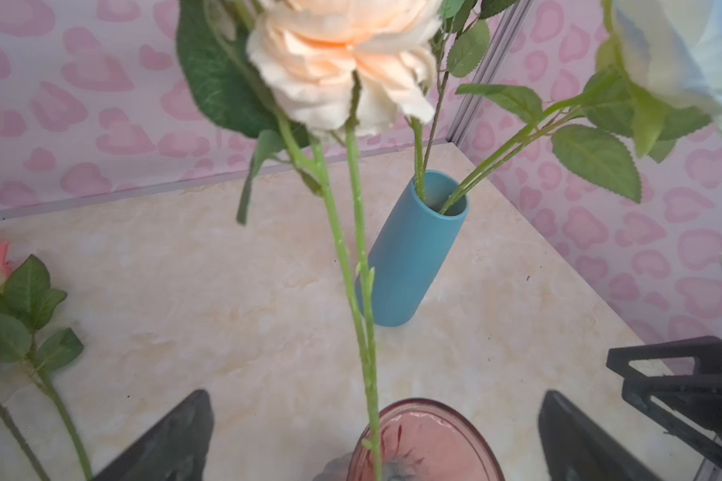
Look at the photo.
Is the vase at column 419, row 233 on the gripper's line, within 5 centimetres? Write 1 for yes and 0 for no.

0

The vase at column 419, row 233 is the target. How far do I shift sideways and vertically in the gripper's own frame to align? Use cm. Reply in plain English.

To center the vase at column 419, row 233 on the tool axis, the gripper moves 5.5 centimetres right and 8.6 centimetres down.

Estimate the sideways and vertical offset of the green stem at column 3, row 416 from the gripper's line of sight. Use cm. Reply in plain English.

Aiming the tool tip at the green stem at column 3, row 416 without moving forward requires 35.0 centimetres left and 21.2 centimetres down.

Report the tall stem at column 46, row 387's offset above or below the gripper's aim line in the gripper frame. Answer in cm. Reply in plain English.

The TCP, moving up or down in gripper coordinates to center on the tall stem at column 46, row 387, needs to go 20.7 centimetres down.

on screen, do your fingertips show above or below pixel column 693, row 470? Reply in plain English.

In the picture, the fingertips are above pixel column 693, row 470.

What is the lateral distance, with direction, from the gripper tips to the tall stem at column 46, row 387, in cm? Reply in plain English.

Measured left/right from the fingertips, the tall stem at column 46, row 387 sits 32.9 centimetres left.

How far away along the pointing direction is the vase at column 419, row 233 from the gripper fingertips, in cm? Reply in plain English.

Along where the gripper points, the separation between its tips and the vase at column 419, row 233 is 25.3 centimetres.

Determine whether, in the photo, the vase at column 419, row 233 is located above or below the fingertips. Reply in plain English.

In the photo, the vase at column 419, row 233 is above the fingertips.

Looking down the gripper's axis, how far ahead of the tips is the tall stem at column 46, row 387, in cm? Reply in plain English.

Measured along the approach axis, the fingertips are short of the tall stem at column 46, row 387 by 17.4 centimetres.

